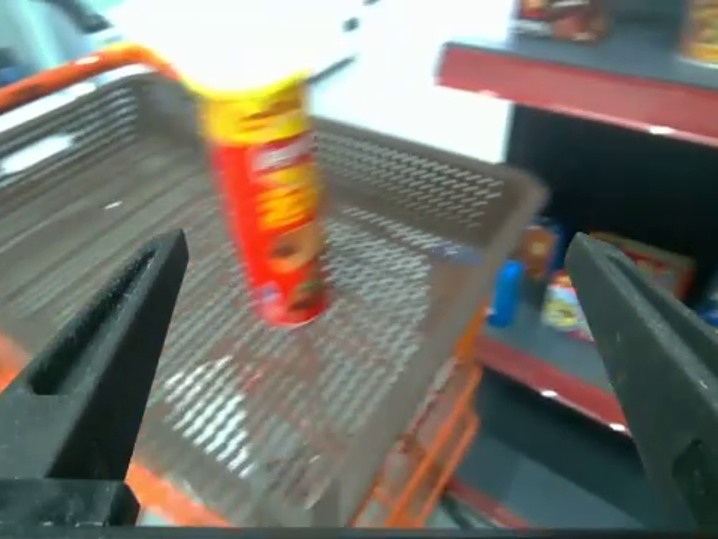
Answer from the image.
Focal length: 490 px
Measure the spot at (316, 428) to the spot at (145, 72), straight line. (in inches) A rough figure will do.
18
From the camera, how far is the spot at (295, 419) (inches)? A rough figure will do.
14
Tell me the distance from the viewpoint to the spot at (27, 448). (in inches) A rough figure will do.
3
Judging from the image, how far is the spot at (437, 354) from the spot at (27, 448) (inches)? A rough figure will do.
10
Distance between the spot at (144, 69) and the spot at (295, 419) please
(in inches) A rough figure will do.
18
